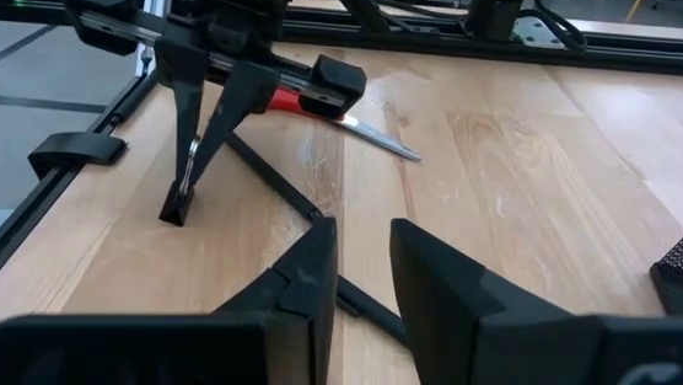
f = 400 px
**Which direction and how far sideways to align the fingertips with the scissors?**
Roughly 42 mm left.

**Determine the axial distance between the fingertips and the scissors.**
About 248 mm, forward only.

